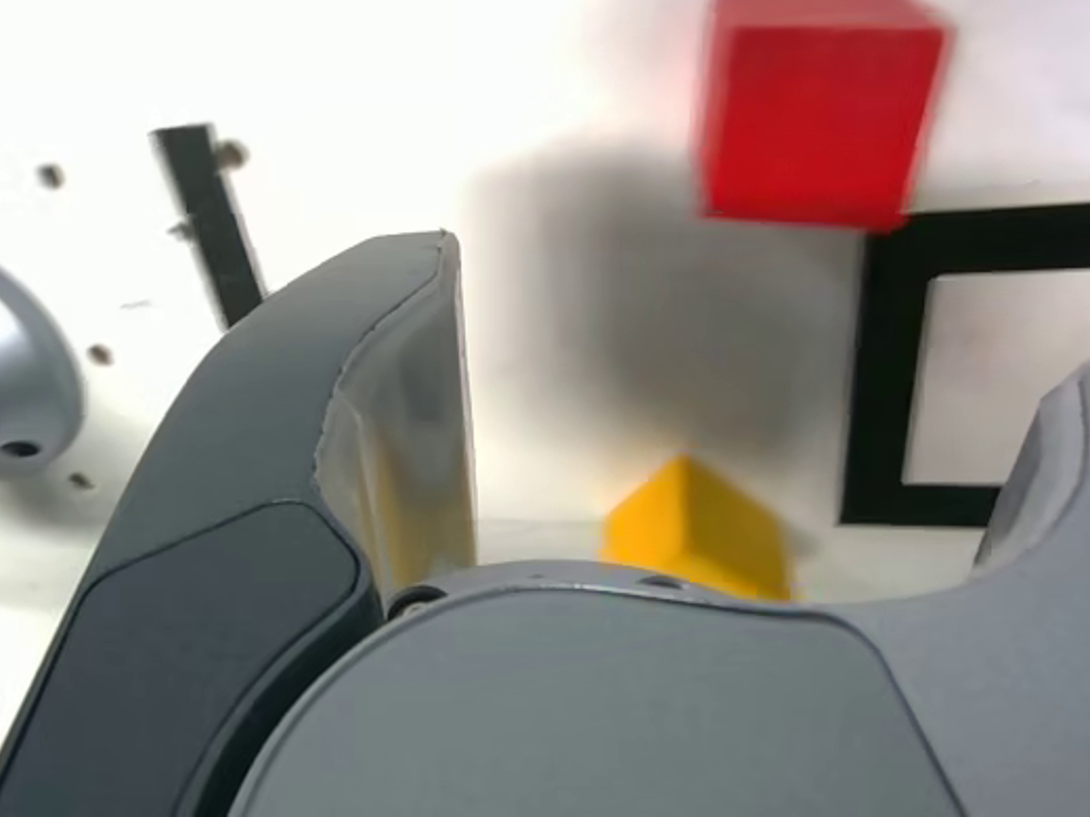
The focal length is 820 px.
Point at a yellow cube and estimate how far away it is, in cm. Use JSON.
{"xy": [703, 526], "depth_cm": 23.8}
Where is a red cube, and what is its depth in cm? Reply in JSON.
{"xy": [818, 101], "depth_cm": 15.5}
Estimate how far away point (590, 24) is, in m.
0.20
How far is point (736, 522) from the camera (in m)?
0.25
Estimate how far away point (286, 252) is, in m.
0.25
